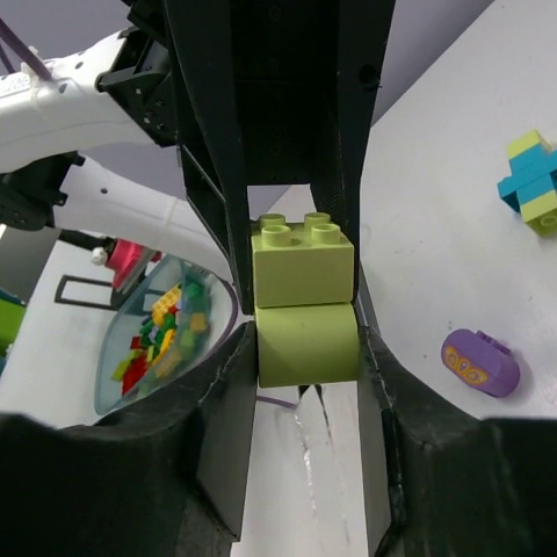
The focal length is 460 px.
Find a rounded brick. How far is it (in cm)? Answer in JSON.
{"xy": [305, 342], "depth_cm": 14.0}
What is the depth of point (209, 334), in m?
0.847
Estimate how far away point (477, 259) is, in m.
0.459
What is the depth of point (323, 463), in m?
0.515
